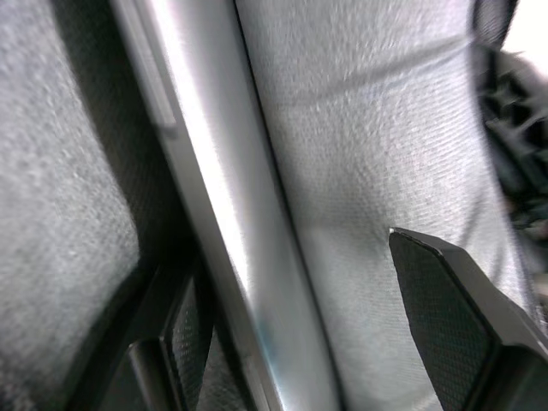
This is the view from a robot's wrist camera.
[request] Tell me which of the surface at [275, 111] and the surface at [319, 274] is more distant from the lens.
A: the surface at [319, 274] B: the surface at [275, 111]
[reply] A: the surface at [319, 274]
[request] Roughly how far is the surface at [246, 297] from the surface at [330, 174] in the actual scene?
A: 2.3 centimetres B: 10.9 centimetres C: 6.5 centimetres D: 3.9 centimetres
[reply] D: 3.9 centimetres
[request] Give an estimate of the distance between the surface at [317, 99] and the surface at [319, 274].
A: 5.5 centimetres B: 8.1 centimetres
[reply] A: 5.5 centimetres
